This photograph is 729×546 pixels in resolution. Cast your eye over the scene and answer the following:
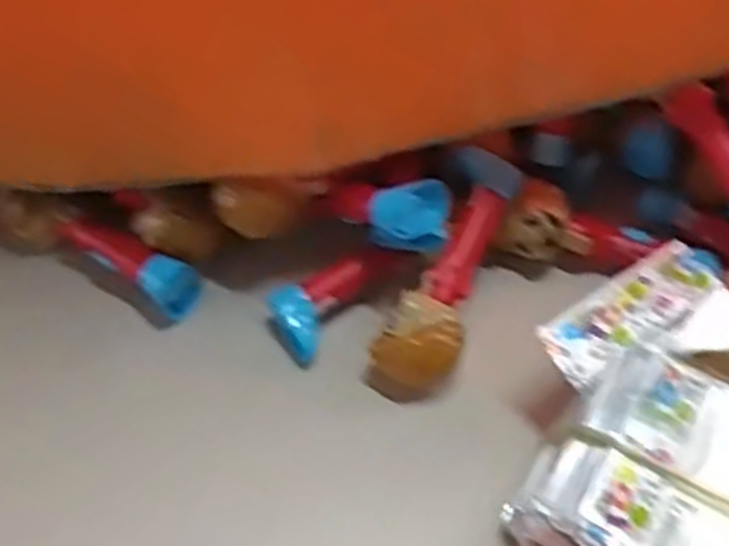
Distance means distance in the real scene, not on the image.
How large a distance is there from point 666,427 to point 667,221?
0.140 m

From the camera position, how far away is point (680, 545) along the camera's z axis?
0.408 meters

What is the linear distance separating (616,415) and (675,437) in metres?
0.028

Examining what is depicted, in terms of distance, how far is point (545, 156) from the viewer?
0.520 metres

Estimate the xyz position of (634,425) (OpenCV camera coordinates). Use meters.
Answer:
(0.123, 0.070, 0.438)

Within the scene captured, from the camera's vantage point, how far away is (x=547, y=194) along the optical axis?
20.12 inches

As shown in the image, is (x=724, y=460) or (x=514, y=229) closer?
(x=724, y=460)

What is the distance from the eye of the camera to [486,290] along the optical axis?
0.522 metres

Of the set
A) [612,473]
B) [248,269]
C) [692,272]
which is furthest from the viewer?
[248,269]

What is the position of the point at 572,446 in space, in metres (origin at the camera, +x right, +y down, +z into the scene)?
(0.095, 0.079, 0.439)

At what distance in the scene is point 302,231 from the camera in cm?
51.0

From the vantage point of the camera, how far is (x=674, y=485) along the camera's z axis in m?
0.422

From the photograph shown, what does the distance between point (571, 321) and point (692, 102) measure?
13.6 cm

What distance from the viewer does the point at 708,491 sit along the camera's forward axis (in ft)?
1.382

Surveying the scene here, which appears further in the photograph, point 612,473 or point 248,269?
point 248,269

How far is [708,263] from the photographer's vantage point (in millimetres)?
477

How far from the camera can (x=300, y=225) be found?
0.507 meters

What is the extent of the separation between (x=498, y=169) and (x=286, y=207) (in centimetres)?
11.2

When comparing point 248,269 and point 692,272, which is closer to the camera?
point 692,272

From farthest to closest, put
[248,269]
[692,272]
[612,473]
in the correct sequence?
[248,269] → [692,272] → [612,473]

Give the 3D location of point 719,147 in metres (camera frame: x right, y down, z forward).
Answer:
(0.177, -0.063, 0.477)

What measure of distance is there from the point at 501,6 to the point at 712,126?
629 millimetres

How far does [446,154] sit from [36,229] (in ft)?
0.721
